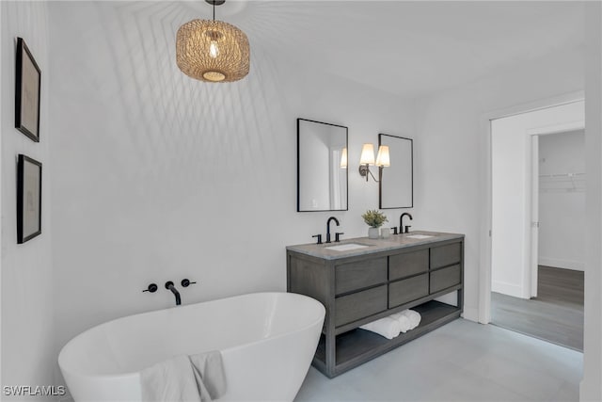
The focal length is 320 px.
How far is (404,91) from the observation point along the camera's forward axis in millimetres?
3703

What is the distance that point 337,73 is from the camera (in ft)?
10.4

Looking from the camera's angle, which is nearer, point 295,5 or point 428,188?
point 295,5

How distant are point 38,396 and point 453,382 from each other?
2.49 meters

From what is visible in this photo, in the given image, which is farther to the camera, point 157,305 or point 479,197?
point 479,197

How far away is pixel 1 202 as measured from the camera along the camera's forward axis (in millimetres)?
1068

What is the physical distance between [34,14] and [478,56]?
10.5 ft

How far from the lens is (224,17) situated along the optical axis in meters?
2.22

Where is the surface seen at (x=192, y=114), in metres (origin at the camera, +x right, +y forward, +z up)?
(-0.81, 2.36, 0.65)

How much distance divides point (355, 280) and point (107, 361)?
5.58 ft

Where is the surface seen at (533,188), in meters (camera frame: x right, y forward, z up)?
(3.04, 4.13, 0.16)

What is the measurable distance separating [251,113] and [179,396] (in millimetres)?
2030

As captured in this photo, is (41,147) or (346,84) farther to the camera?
(346,84)

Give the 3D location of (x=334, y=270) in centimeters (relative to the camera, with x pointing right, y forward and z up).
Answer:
(25, 236, -52)

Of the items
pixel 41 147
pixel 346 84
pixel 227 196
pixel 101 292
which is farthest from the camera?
pixel 346 84

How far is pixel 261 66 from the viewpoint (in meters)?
2.71

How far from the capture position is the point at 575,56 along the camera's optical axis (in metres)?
2.72

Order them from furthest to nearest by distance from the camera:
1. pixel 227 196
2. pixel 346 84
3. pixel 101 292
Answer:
pixel 346 84, pixel 227 196, pixel 101 292

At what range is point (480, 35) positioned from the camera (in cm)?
250

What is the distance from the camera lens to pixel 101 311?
2039mm

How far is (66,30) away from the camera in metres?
1.94

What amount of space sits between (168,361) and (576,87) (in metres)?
3.66

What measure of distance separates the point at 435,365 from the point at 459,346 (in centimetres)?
46
